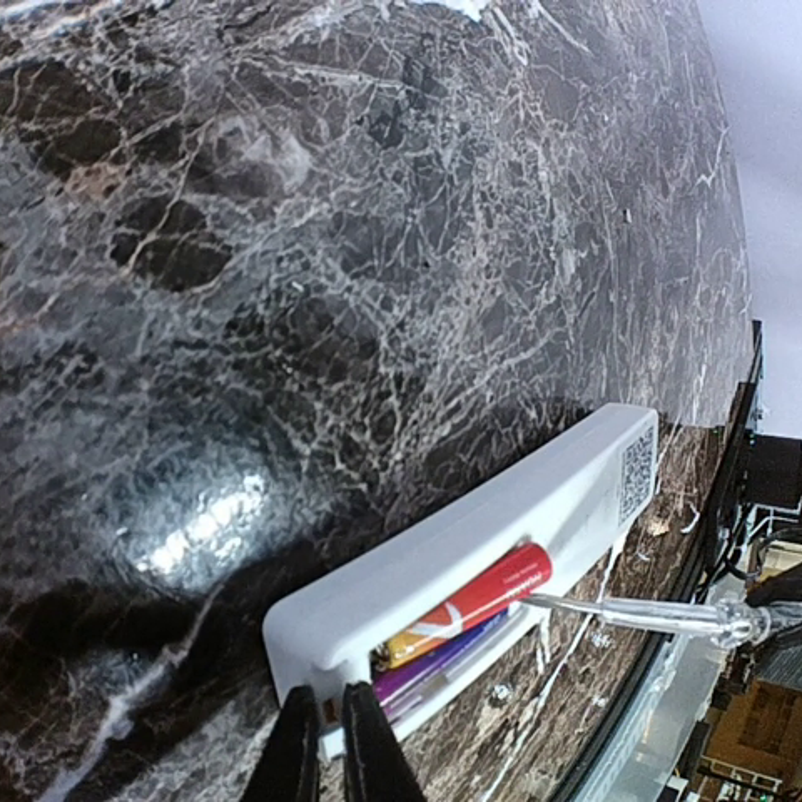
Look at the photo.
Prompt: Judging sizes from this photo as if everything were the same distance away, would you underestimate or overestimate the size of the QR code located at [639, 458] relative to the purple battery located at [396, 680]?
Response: Underestimate.

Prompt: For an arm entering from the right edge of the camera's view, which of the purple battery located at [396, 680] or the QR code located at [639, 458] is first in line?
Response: The QR code.

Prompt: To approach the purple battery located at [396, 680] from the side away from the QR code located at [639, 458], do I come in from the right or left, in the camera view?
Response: Left.

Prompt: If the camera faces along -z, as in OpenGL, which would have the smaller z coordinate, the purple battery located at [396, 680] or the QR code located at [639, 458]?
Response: The QR code.

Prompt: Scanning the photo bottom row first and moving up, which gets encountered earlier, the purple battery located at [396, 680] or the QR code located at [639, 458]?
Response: The purple battery.

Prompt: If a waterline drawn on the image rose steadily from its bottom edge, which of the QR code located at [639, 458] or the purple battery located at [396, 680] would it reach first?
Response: The purple battery.

